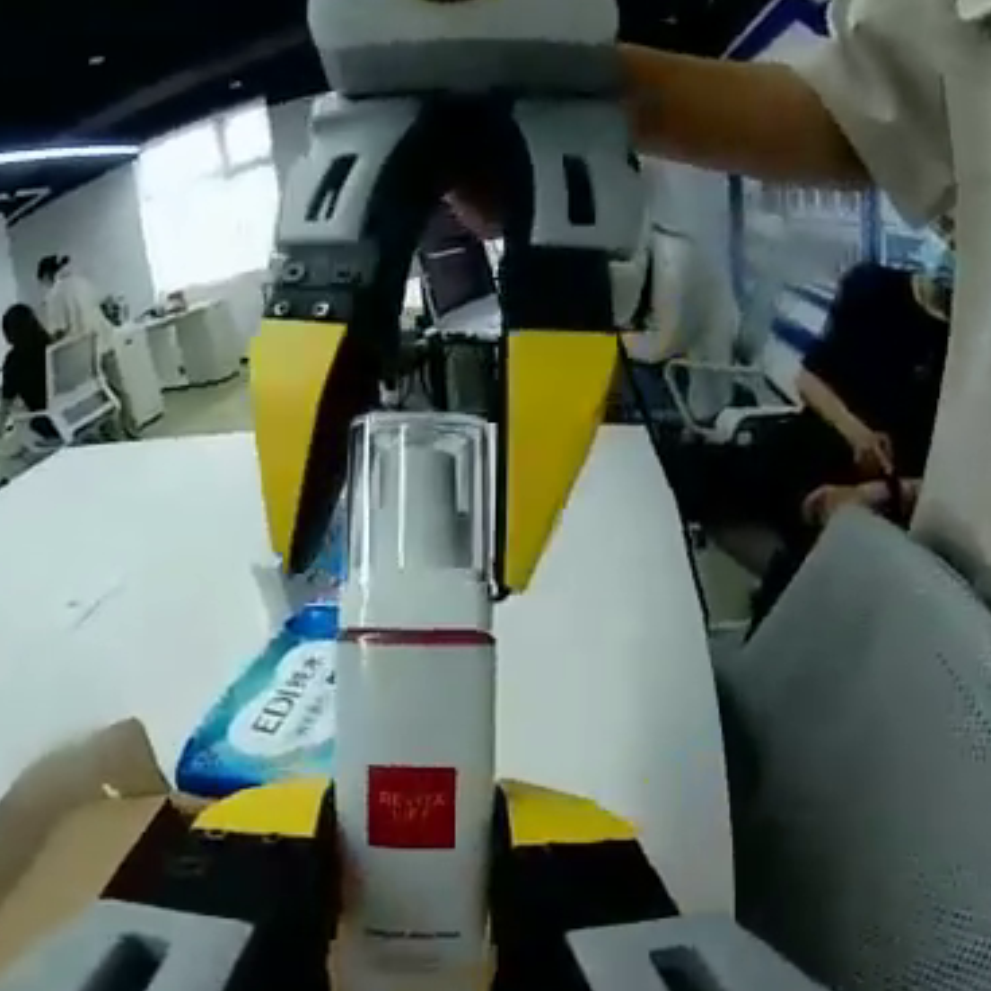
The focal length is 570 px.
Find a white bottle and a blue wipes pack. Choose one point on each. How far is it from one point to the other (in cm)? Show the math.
White bottle: at (413, 779), depth ~ 8.8 cm
Blue wipes pack: at (270, 706), depth ~ 33.0 cm
Difference across the image ~ 11.5 cm
Depth difference = 33.0 - 8.8 = 24.2 cm
Straight-line distance = sqrt(difference across the image**2 + depth difference**2) = sqrt(11.5**2 + 24.2**2) = 26.8 cm
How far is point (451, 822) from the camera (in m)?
0.088
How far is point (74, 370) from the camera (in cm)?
249.5
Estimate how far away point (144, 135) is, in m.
3.791
